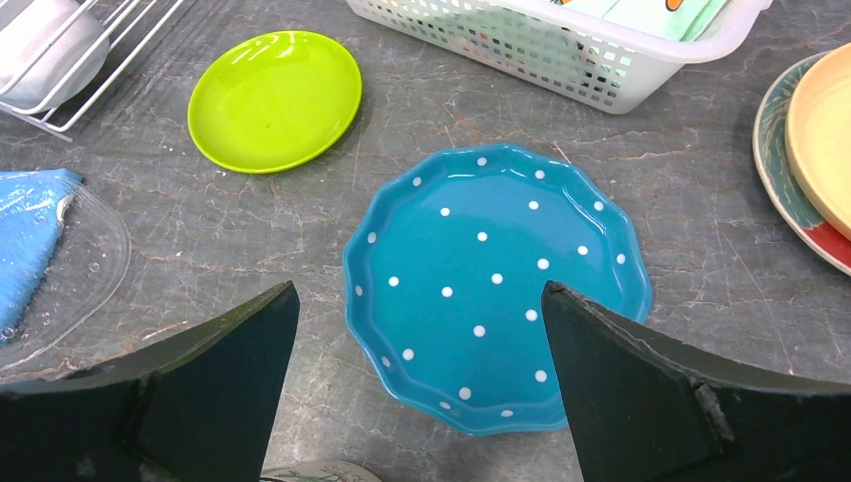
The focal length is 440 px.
Prompt: teleop here, will the lime-green plate at pixel (276, 94) fit between the pads at 6 cm open?
A: Yes
B: No
Response: B

Prompt: Which is nearer to the camera, would you say: the lime-green plate at pixel (276, 94) or the blue dotted scalloped plate at pixel (495, 221)?
A: the blue dotted scalloped plate
B: the lime-green plate
Response: A

